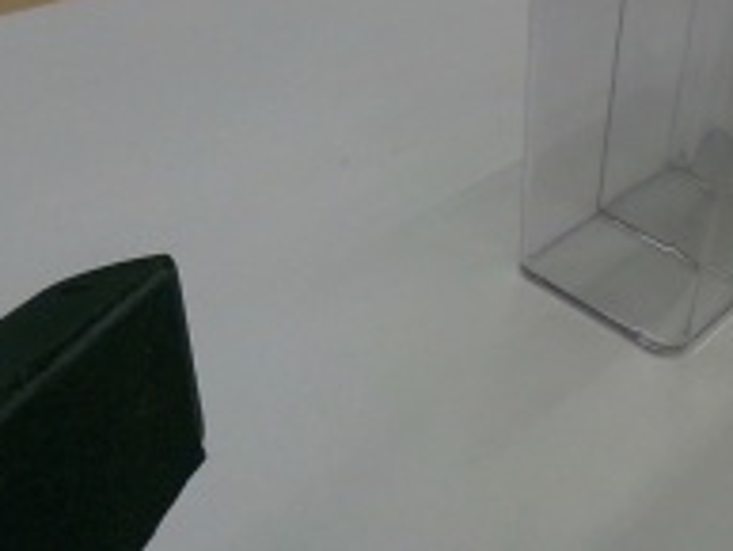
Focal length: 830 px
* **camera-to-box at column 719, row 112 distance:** 0.174 m
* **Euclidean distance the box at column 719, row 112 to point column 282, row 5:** 0.298 m
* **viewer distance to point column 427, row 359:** 0.227 m
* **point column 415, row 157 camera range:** 0.312 m
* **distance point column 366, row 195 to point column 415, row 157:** 0.030 m
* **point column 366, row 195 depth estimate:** 0.295 m
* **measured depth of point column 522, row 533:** 0.180 m
